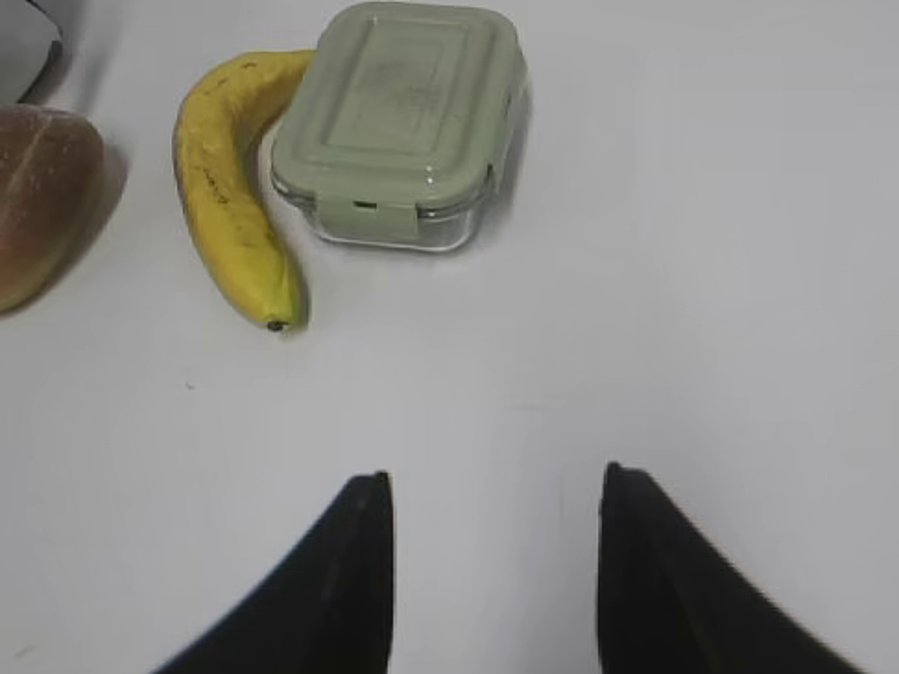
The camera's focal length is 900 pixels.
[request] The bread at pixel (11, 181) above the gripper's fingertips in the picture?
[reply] yes
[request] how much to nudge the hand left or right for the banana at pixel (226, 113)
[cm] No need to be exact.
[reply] left: 12 centimetres
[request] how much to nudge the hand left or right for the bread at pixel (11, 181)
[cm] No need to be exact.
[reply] left: 21 centimetres
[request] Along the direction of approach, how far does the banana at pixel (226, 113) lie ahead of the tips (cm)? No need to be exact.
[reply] 35 centimetres
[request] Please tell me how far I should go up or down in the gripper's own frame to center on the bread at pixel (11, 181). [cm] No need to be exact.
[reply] down: 3 centimetres
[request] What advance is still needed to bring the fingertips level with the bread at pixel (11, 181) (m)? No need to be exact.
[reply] 0.30 metres
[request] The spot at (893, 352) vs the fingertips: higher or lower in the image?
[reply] higher
